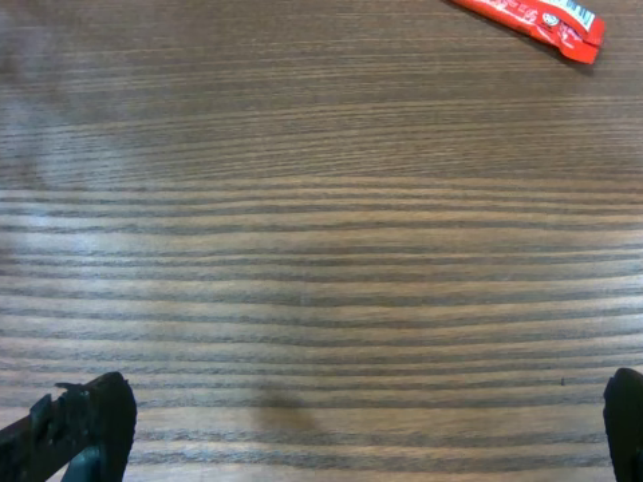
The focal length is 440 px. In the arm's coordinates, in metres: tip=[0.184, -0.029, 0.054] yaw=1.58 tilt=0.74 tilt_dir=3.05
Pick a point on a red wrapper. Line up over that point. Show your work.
Red wrapper: at (556, 20)
Where the gripper would land: (361, 383)
Error right in the image ≈ 0.090 m
Error up in the image ≈ 0.164 m
Image right, in the arm's axes = (cos(yaw), sin(yaw)) = (cos(1.58), sin(1.58)) = (-0.009, 1.000)
Image up, in the arm's axes = (-sin(yaw), cos(yaw)) = (-1.000, -0.009)
Move = error right · image right + error up · image up = 0.090 · (-0.009, 1.000) + 0.164 · (-1.000, -0.009) = (-0.165, 0.089) m
Goal = tip + move = (0.184, -0.029) + (-0.165, 0.089) = (0.019, 0.060) m
Length of the move = √((-0.165)² + 0.089²) = 0.187 m
Lined up already (within 0.02 m)? 0.187 ≥ 0.02, so no
